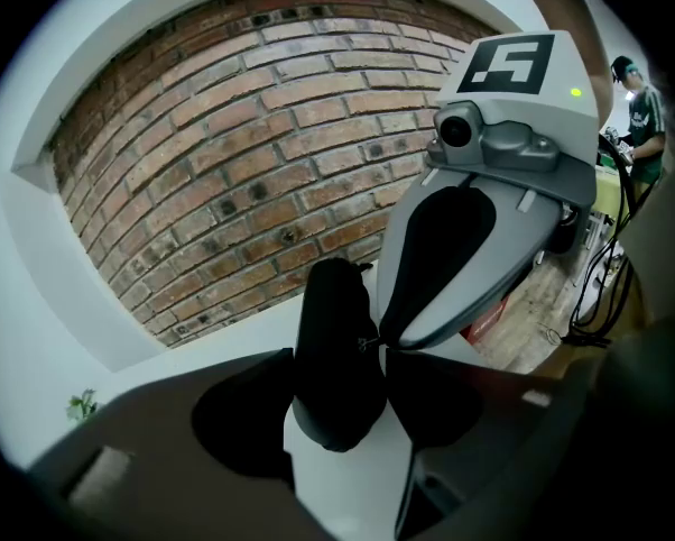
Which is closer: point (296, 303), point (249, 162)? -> point (296, 303)
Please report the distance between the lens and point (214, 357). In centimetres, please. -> about 18.5 cm
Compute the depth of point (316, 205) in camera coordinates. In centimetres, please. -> about 37.6 cm
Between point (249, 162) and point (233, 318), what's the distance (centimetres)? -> about 41.2 cm
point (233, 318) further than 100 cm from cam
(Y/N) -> N
